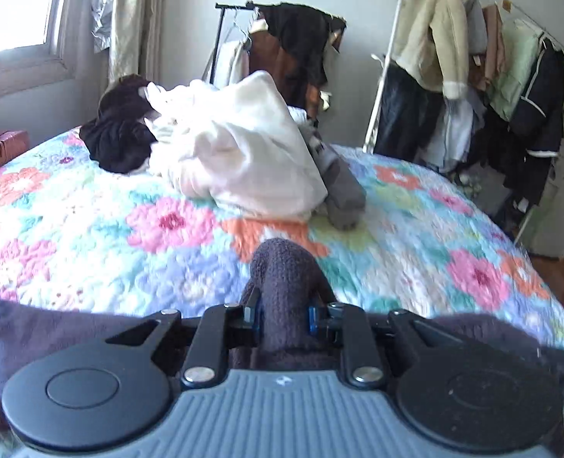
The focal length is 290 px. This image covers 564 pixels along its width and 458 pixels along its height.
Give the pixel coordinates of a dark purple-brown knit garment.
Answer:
(282,271)

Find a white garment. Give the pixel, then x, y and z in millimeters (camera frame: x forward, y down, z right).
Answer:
[239, 152], at (380, -105, -58)

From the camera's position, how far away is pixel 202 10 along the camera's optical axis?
47.10 inches

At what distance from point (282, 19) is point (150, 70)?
741 millimetres

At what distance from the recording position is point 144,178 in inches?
21.95

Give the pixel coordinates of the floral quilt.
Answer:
(105, 232)

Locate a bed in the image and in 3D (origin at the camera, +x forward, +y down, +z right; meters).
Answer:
[394, 230], at (0.554, 0.004, 0.228)

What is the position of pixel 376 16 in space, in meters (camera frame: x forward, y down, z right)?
(1.194, -1.165, 0.519)

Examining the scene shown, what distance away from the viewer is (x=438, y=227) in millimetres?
604

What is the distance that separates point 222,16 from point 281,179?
1134mm

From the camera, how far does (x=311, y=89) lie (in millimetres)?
1156

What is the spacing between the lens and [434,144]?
1.305 metres

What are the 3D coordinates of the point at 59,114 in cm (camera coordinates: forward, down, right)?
(97.6, -54.3, -106.2)

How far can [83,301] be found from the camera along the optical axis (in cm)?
27.2

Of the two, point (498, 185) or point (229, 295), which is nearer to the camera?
point (229, 295)

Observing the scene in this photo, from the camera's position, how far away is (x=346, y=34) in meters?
1.271

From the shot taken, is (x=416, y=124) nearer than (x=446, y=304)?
No

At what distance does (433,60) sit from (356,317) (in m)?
1.305

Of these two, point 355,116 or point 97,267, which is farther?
point 355,116

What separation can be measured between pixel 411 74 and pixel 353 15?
584 millimetres

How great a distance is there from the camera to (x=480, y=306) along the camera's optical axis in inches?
15.74
